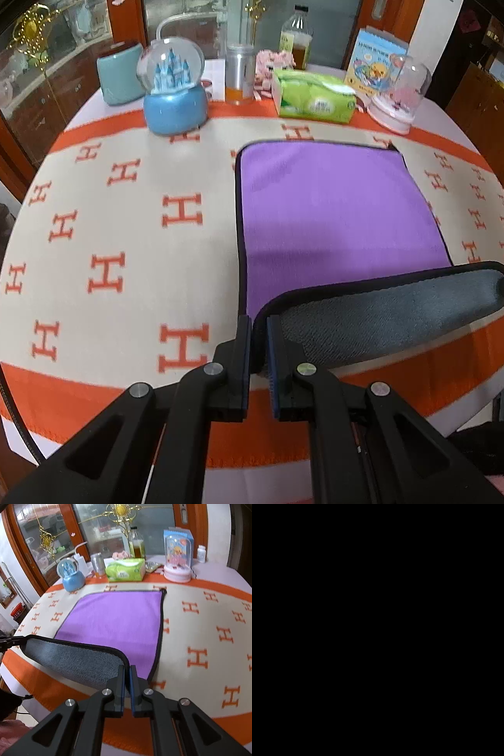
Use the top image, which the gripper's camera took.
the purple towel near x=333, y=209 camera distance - 268 mm.
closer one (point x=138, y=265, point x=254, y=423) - Point x=254, y=423.
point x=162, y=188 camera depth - 276 mm.
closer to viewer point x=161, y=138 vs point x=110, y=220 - Point x=110, y=220.
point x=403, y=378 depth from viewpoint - 189 mm.
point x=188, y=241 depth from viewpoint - 245 mm.
